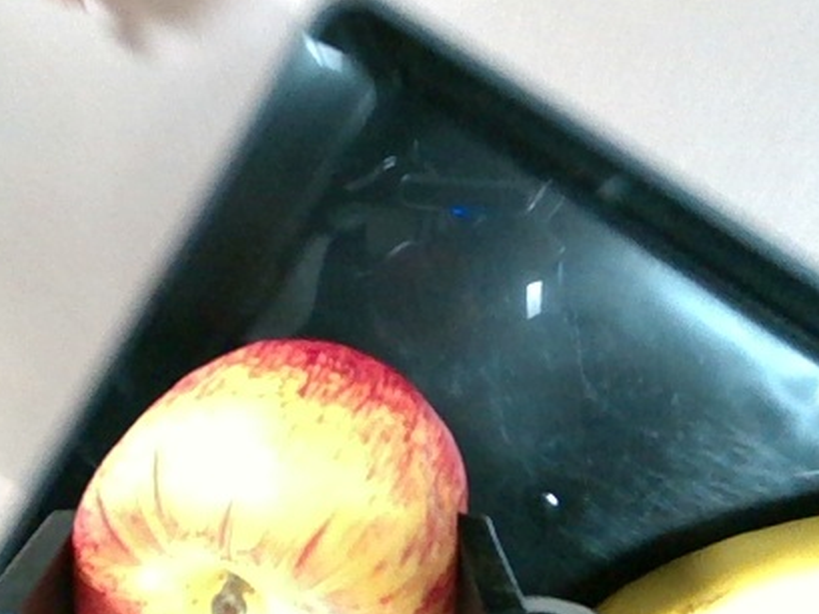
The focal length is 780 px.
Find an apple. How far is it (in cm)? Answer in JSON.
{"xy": [267, 521], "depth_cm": 11.5}
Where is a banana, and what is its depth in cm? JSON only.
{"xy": [793, 589], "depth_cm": 26.0}
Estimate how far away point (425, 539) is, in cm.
12.2
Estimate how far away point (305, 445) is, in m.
0.121
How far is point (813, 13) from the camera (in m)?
0.271
